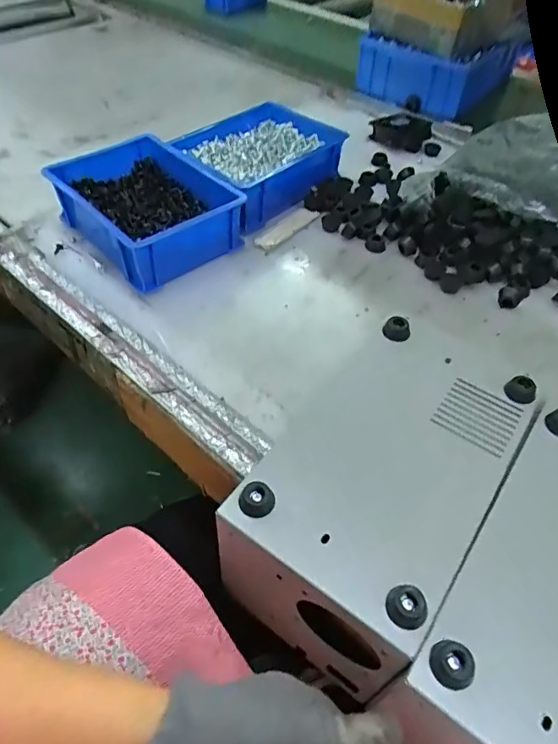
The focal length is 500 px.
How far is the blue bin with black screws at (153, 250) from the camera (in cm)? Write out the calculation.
Opposite edges: (100, 252), (232, 186)
Physical size ~ 17.0 cm
Size in the image = sqrt((232 - 100)**2 + (252 - 186)**2) = 148 px
Distance from the camera = focal length * physical size / size in the image = 500 * 17.0 / 148 = 57.4 cm
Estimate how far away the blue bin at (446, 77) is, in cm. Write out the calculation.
Opposite edges: (356, 68), (509, 76)
Physical size ~ 27.3 cm
Size in the image = sqrt((509 - 356)**2 + (76 - 68)**2) = 153 px
Distance from the camera = focal length * physical size / size in the image = 500 * 27.3 / 153 = 89.2 cm
